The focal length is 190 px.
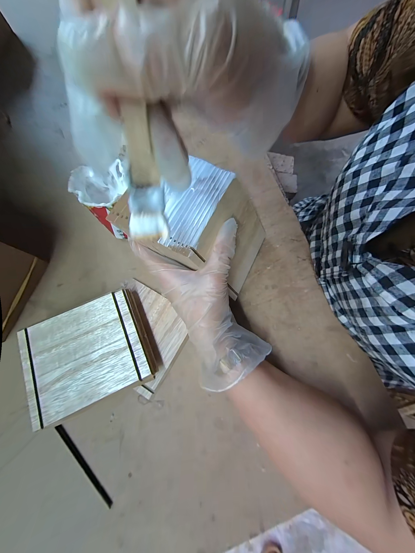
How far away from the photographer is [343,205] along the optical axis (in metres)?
0.174

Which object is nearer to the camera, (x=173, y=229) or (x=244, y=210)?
(x=173, y=229)

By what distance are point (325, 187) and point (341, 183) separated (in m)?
1.266

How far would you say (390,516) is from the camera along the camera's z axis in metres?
0.134

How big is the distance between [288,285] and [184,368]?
17.5 centimetres

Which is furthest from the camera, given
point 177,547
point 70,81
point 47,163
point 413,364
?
point 47,163

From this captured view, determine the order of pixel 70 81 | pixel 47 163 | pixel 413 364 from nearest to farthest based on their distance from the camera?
1. pixel 70 81
2. pixel 413 364
3. pixel 47 163

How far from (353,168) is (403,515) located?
26.7 centimetres

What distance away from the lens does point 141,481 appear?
0.200 meters

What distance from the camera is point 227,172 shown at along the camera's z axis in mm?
203

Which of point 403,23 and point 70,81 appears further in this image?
point 403,23

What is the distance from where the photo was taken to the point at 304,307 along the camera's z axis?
25.5 cm

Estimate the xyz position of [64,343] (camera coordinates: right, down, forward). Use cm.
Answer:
(-15.8, 7.4, 20.9)

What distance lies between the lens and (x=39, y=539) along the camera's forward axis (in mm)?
169

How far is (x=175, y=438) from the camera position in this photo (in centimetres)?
21.1

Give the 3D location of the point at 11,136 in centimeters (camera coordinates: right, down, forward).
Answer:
(-34.3, -24.5, 33.0)

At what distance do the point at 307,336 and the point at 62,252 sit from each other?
13.90 inches

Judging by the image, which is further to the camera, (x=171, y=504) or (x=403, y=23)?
(x=171, y=504)

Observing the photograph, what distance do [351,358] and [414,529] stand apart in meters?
0.134

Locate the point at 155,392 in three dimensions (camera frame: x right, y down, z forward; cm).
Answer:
(-6.2, 13.7, 22.3)

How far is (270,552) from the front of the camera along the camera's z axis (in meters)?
0.182

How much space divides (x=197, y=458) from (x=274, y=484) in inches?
3.32

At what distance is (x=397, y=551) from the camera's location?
5.17 inches
